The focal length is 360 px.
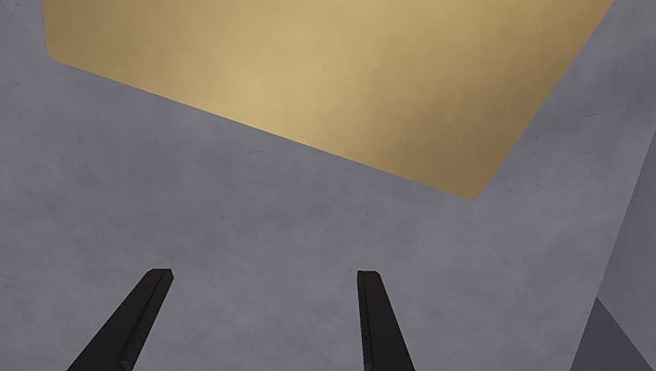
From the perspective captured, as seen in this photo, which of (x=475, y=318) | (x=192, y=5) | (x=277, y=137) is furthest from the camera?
(x=475, y=318)

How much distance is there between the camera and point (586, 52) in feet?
1.239

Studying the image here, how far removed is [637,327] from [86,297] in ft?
3.553

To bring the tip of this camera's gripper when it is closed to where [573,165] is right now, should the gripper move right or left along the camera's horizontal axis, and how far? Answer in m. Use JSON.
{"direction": "right", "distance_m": 0.328}

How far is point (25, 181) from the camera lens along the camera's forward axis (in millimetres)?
494

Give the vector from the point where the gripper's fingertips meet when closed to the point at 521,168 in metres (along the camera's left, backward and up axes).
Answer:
(-0.266, -0.333, 0.050)

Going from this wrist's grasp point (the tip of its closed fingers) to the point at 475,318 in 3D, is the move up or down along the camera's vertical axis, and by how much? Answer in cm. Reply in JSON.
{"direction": "down", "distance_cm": 19.6}

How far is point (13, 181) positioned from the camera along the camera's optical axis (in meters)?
0.495

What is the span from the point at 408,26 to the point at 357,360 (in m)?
0.584

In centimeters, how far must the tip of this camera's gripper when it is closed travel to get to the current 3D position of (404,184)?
37.4

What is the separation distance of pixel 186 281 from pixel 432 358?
1.520ft

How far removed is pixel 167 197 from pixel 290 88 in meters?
0.239

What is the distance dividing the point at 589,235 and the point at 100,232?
713 millimetres

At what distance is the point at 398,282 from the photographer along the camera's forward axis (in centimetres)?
56.5

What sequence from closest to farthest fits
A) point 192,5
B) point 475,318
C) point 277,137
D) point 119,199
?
point 192,5 → point 277,137 → point 119,199 → point 475,318

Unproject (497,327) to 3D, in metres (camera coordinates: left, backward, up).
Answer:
(-0.289, -0.610, -0.243)

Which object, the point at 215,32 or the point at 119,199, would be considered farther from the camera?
the point at 119,199

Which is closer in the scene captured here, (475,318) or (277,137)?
(277,137)

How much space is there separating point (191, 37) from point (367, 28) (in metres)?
0.190

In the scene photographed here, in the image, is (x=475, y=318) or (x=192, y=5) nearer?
(x=192, y=5)

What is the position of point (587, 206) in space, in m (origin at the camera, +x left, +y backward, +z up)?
(-0.347, -0.477, -0.028)

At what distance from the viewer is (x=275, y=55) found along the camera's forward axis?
39.2 centimetres

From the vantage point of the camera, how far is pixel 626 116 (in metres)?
0.411

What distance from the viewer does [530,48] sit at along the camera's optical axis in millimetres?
377

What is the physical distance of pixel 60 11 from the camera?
37.8 centimetres

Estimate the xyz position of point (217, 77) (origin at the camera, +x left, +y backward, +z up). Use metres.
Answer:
(0.126, -0.408, 0.124)

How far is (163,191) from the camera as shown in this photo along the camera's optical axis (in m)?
0.493
